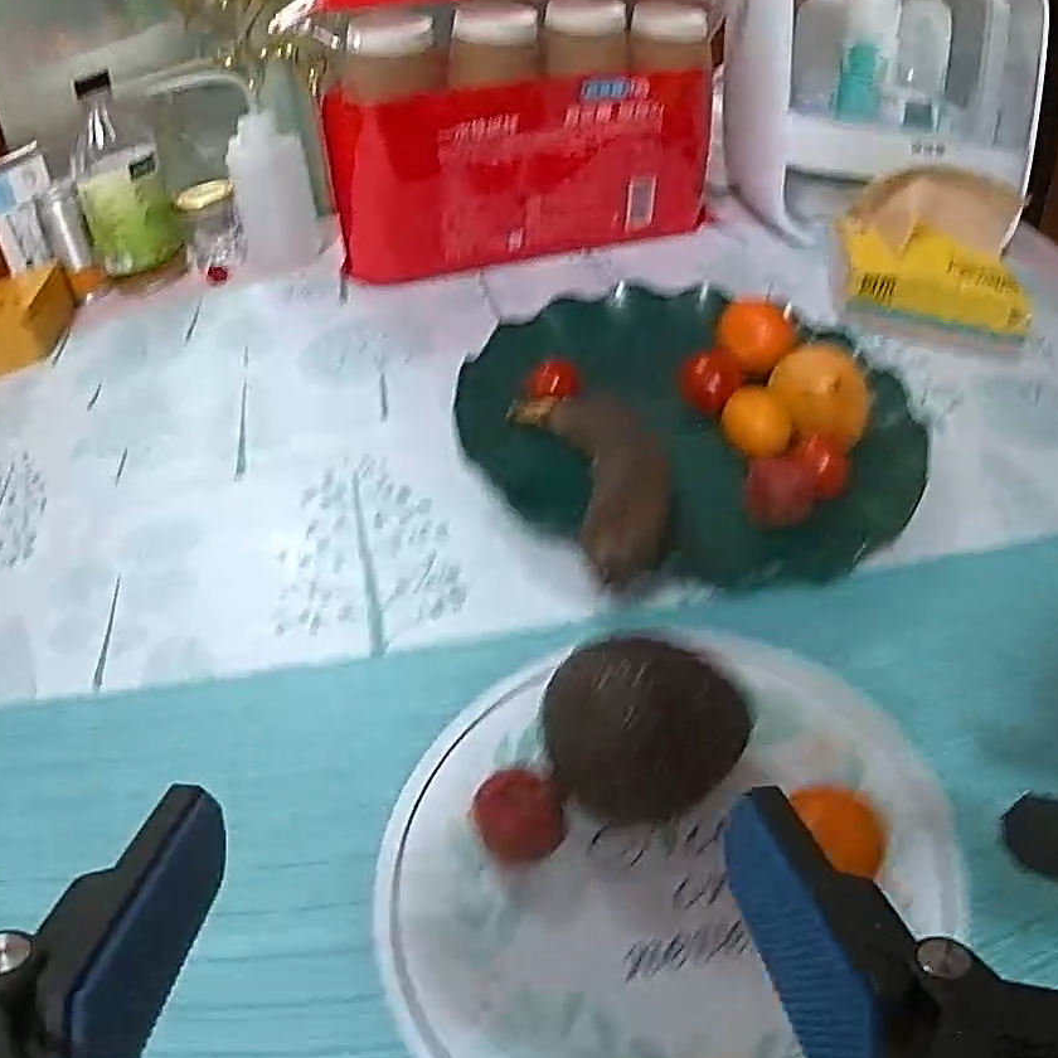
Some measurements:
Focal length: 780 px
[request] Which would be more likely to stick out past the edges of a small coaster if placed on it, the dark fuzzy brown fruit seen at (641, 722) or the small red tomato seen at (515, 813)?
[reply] the dark fuzzy brown fruit
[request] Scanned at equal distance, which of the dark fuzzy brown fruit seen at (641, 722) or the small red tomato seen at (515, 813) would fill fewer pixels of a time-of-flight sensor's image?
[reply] the small red tomato
